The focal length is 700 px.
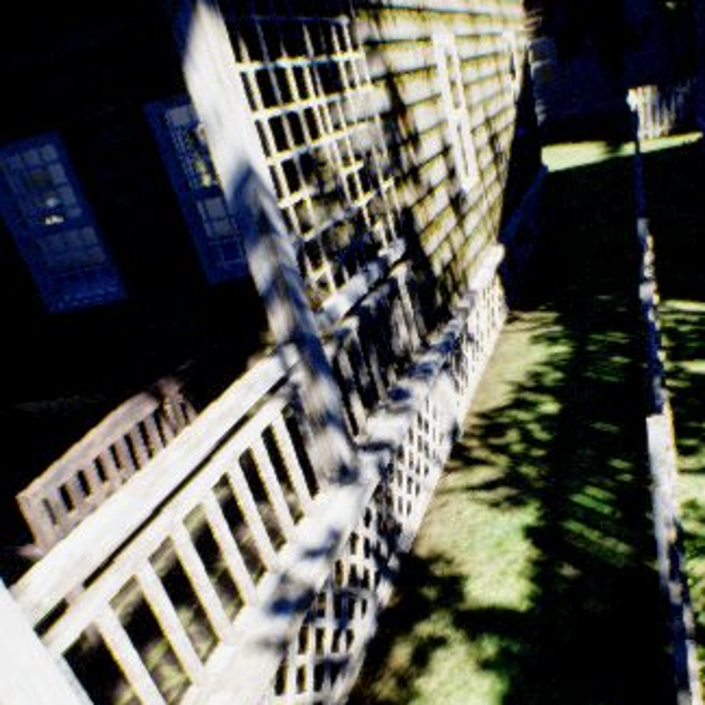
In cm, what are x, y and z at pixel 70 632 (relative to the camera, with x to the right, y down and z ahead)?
(-96, 97, 235)

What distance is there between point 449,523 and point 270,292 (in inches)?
103

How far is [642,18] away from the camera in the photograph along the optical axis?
25.4 metres

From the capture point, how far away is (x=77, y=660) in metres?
3.60

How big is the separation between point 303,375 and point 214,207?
14.8 metres

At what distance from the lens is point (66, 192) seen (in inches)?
767

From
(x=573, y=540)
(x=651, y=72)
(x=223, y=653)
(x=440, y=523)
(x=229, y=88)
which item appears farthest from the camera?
(x=651, y=72)

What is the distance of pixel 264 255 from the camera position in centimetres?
404

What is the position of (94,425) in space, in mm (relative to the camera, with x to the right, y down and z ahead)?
(-2559, 789, 7219)

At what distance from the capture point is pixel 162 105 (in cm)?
661

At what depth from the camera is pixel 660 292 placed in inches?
373

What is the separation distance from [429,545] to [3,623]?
379 centimetres

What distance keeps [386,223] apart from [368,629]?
126 inches

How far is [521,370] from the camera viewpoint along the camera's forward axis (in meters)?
8.22

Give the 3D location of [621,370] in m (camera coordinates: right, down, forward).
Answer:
(2.96, 0.23, 7.48)

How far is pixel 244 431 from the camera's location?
142 inches

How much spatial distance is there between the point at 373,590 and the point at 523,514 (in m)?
1.49

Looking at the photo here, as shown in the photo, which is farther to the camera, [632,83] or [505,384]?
[632,83]

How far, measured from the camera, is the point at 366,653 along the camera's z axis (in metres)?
4.42

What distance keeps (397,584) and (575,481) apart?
5.94 ft

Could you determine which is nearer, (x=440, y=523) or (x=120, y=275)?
(x=440, y=523)

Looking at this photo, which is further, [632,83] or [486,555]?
[632,83]

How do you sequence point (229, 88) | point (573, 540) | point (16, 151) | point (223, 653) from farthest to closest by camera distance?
point (16, 151), point (573, 540), point (229, 88), point (223, 653)
